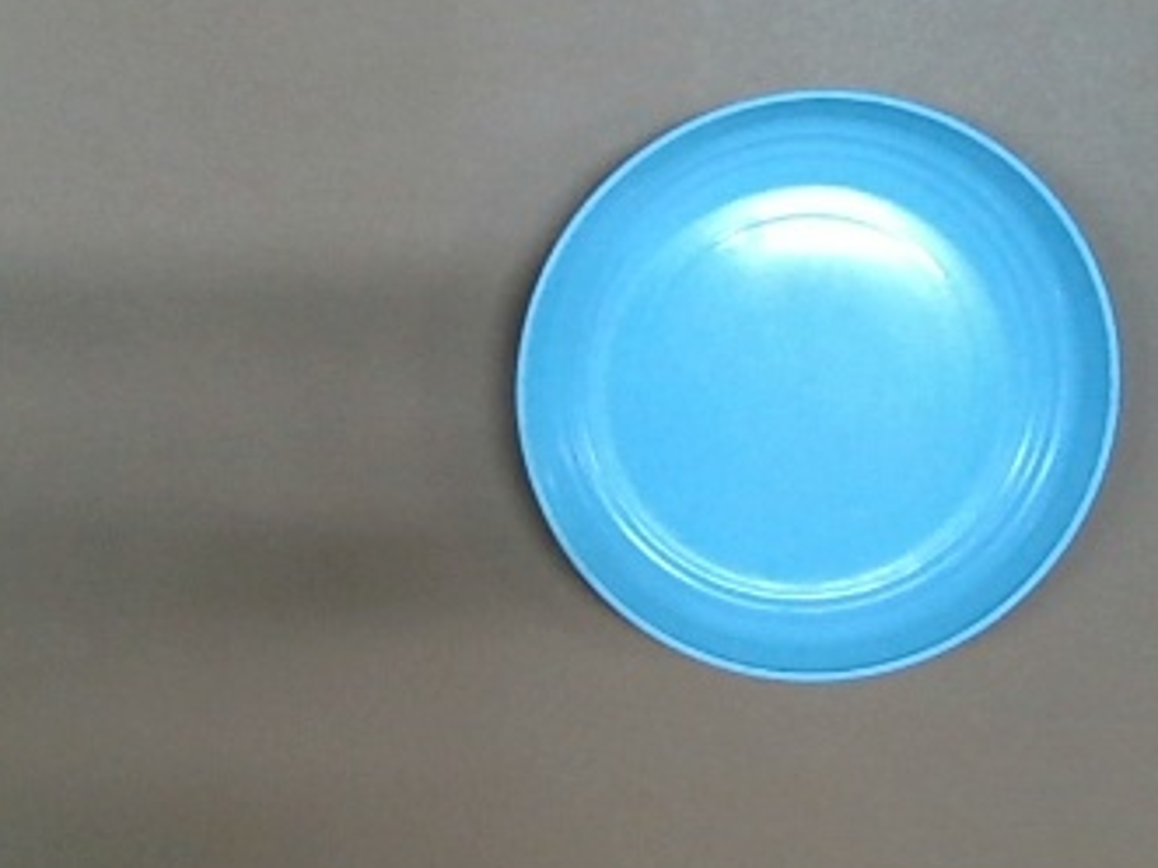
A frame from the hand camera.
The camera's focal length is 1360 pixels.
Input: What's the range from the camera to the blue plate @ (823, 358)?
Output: about 0.461 m
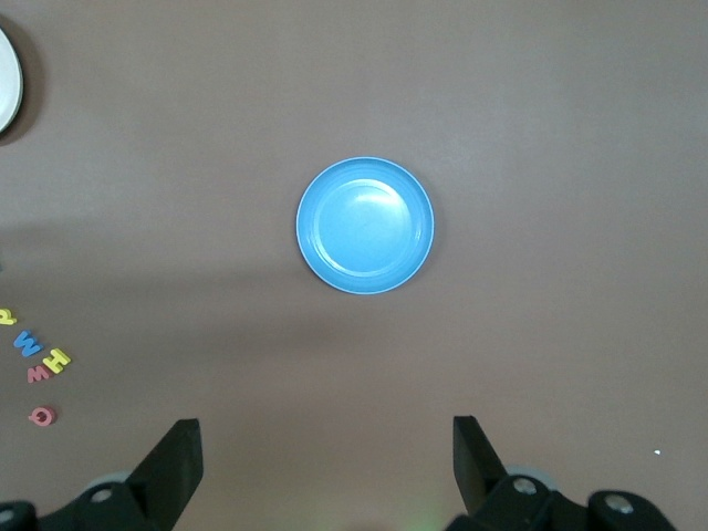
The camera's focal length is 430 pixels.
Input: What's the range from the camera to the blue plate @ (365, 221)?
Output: about 0.631 m
